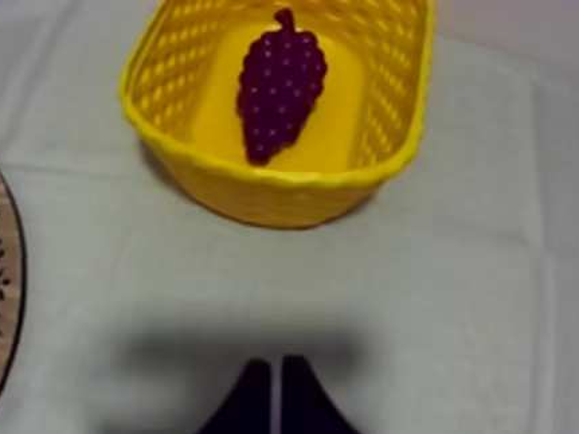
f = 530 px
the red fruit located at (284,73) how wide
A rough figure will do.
About 2in
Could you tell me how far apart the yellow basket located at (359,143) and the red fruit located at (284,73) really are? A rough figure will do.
About 3in
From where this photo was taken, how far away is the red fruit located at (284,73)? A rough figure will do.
About 14in
